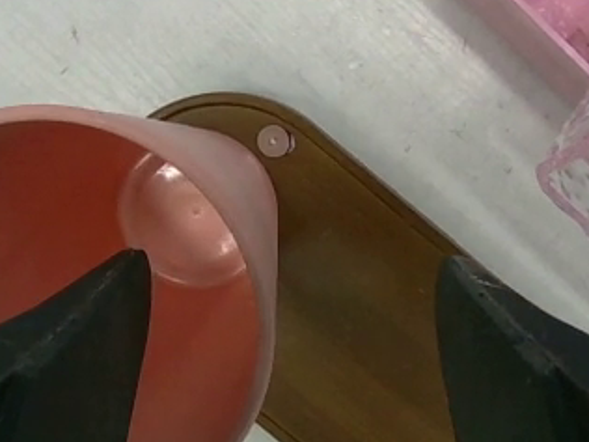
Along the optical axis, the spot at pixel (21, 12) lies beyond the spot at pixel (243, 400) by 138mm.
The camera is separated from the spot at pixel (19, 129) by 152mm.
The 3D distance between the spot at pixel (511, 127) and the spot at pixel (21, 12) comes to 199mm.
